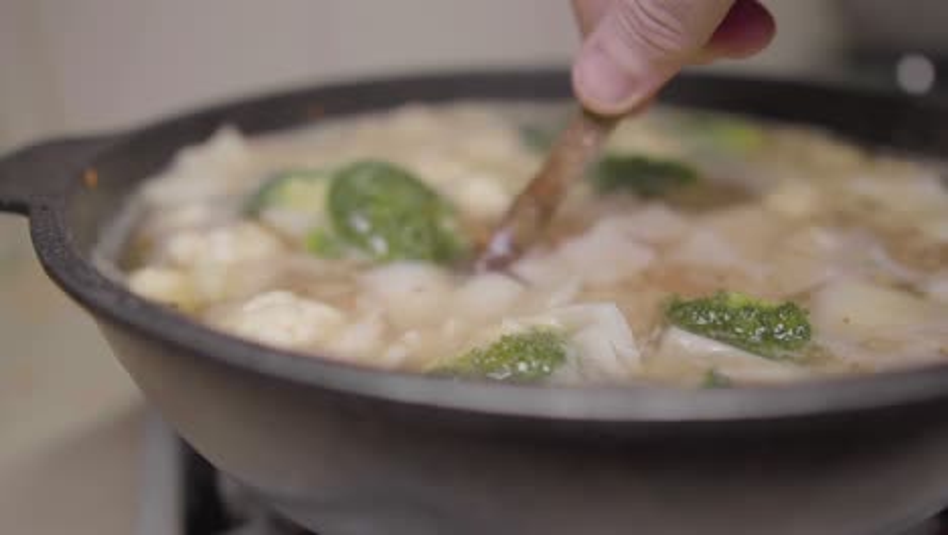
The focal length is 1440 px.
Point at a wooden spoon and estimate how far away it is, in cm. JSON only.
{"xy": [545, 191], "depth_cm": 44.6}
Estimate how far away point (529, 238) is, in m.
0.448
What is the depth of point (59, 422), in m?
0.515
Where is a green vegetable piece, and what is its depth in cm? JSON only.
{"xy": [744, 323], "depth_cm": 38.1}
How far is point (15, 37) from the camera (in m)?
0.570
